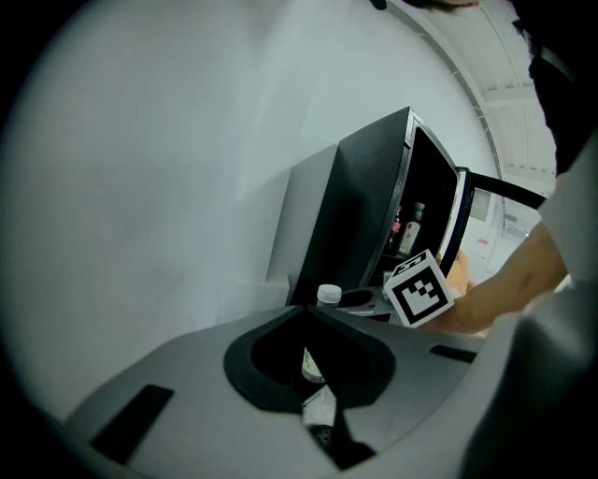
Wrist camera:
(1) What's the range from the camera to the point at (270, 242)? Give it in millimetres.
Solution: approx. 527 mm
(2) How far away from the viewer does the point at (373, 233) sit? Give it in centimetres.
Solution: approx. 30.7 cm
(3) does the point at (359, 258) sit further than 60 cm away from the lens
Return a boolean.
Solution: false
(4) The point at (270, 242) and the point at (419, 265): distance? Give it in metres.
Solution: approx. 0.469 m
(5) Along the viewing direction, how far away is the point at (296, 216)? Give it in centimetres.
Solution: approx. 60.0 cm
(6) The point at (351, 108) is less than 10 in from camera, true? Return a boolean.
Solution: false
